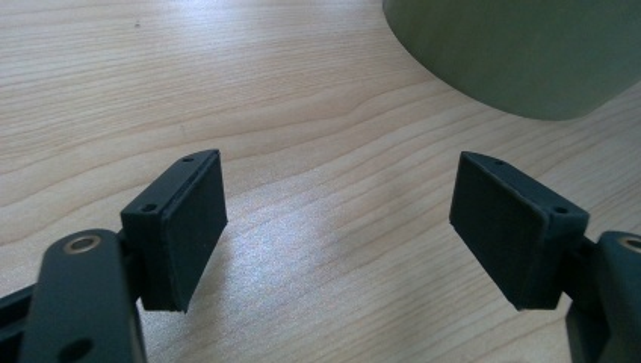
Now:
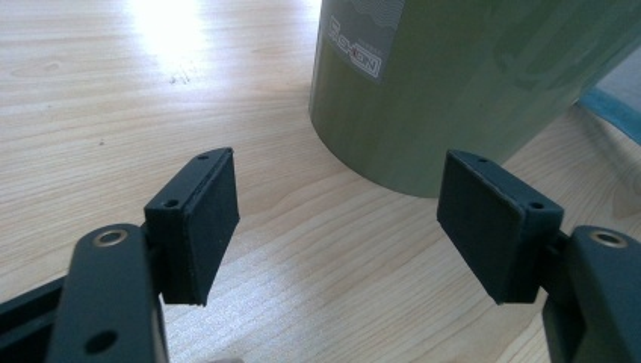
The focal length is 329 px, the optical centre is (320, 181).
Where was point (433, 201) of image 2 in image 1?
[541, 125]
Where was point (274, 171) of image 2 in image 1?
[347, 73]
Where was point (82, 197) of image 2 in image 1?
[117, 84]
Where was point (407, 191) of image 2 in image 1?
[511, 107]
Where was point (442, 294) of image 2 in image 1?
hidden
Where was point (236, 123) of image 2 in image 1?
[298, 15]
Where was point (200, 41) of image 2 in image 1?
out of view
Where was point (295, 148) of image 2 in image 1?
[371, 50]
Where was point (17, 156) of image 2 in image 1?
[37, 31]
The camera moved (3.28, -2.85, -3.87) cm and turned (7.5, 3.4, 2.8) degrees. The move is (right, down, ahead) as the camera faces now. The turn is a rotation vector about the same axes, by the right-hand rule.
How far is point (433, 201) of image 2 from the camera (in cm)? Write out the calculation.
In image 1: (541, 125)
Lens distortion: small
With the camera's turn undone = (541, 125) rotated by (-7.5, -3.4, -2.8) degrees = (509, 160)
Disparity in x = 509 - 433 = 76 px
Pixels from centre = 509 - 320 = 189 px
Depth = (focal length · move right - pixels from centre · move ahead) / disparity = (329 · 3.28 - 189 · (-3.87)) / 76 = (1079.12 - (-731.43)) / 76 = 1810.55 / 76 = 23.8 cm
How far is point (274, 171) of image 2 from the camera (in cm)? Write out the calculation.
In image 1: (347, 73)
Lens distortion: small
With the camera's turn undone = (347, 73) rotated by (-7.5, -3.4, -2.8) degrees = (323, 119)
Disparity in y = 119 - 171 = -52 px
Pixels from centre = 119 - 181 = -62 px
Depth = (focal length · move down - pixels from centre · move ahead) / disparity = (329 · (-2.85) - (-62) · (-3.87)) / (-52) = (-937.65 - 239.94) / (-52) = -1177.59 / (-52) = 22.6 cm
